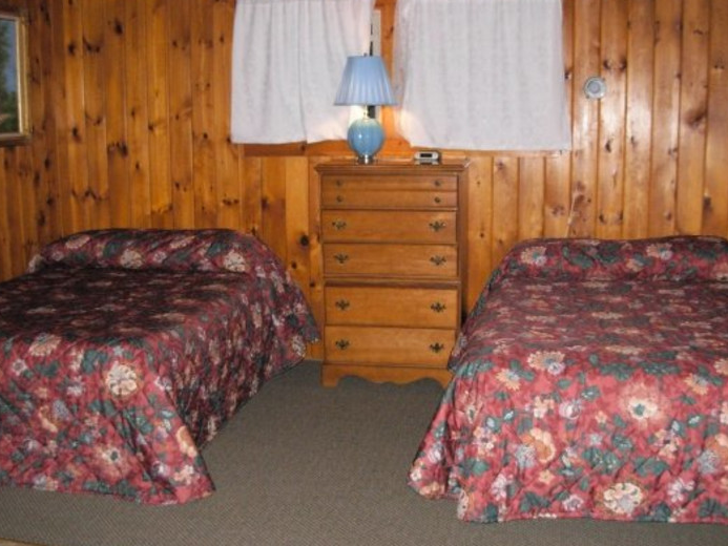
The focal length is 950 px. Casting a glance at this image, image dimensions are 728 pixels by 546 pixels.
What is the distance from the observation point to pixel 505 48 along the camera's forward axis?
410 centimetres

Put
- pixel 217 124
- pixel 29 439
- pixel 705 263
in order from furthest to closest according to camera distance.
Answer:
pixel 217 124 > pixel 705 263 > pixel 29 439

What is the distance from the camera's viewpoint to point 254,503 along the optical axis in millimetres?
2946

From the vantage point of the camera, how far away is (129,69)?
4.55 meters

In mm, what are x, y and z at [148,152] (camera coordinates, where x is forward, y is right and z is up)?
(4596, -1049, 586)

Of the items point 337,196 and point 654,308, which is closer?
point 654,308

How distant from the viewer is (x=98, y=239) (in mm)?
4239

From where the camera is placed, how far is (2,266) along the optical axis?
15.0 ft

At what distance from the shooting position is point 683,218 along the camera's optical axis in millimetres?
4099

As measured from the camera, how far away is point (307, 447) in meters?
3.41

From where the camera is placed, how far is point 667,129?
405 cm

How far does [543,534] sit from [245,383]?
1493 millimetres

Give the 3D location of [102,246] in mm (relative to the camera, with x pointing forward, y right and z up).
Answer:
(4200, -1165, 119)

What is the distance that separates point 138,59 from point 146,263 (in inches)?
42.1

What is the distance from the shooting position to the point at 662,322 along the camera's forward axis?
3.08 meters

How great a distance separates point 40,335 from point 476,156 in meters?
2.10

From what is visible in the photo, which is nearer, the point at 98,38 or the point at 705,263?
the point at 705,263

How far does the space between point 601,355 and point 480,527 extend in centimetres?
61

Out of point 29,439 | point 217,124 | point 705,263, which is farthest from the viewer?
point 217,124

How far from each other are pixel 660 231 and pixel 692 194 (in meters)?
0.21

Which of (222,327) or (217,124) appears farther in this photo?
(217,124)

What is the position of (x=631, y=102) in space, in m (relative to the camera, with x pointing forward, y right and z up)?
(4.05, 1.15, 0.73)

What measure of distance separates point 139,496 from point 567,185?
230 centimetres
